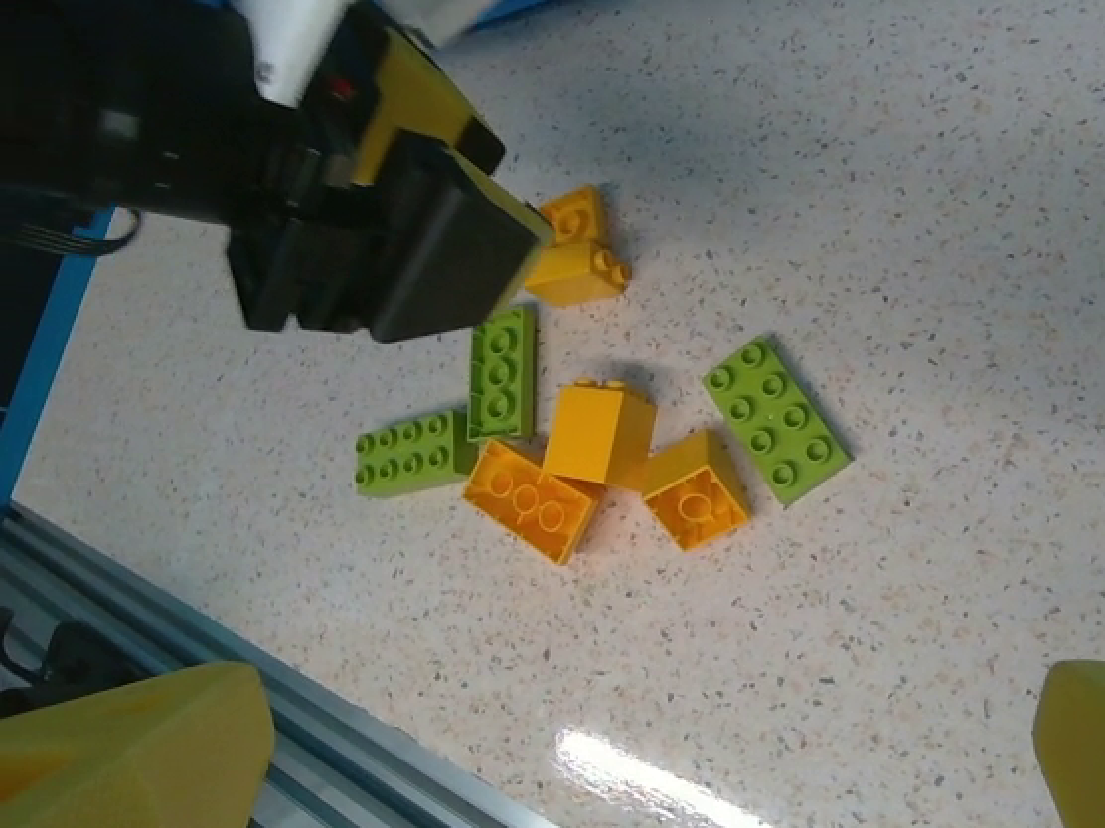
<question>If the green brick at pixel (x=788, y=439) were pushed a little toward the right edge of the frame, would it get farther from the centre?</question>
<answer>Yes.</answer>
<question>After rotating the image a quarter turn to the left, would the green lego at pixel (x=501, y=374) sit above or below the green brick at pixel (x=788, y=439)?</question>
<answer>Below.</answer>
